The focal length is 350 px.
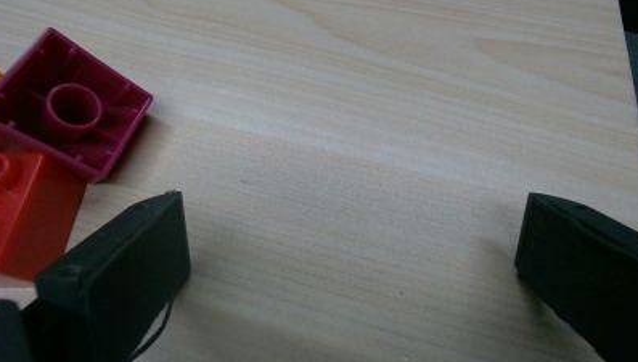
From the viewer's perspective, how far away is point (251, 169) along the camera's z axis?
4.45 inches

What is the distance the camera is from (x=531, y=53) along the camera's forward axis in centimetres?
13.6

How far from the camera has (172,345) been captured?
0.294ft

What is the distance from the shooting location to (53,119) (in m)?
0.097

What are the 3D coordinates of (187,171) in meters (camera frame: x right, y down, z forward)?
(-0.043, -0.003, 0.113)

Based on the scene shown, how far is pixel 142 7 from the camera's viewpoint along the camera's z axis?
0.496 ft

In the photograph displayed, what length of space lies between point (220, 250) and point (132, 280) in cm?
3.9

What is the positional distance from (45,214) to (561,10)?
202mm

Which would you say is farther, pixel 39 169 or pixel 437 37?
pixel 437 37

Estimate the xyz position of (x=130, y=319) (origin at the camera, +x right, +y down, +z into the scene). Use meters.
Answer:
(-0.034, 0.025, 0.063)

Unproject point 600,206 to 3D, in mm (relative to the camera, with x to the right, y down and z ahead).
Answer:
(86, 8, 106)

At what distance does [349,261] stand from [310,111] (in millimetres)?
54

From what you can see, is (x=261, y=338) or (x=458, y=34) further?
(x=458, y=34)

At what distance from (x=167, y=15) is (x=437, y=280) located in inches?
5.81

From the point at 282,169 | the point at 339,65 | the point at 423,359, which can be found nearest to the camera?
the point at 423,359

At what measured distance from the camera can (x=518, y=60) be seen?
0.134 meters

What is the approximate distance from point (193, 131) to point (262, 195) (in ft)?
0.117

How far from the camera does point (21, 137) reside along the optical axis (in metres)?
0.089

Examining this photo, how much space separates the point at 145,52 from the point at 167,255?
99 mm

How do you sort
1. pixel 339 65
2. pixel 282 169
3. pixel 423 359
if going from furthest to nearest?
pixel 339 65 → pixel 282 169 → pixel 423 359

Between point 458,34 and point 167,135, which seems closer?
point 167,135

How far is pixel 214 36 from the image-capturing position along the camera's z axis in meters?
0.142

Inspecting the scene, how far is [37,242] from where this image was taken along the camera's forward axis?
0.090 m
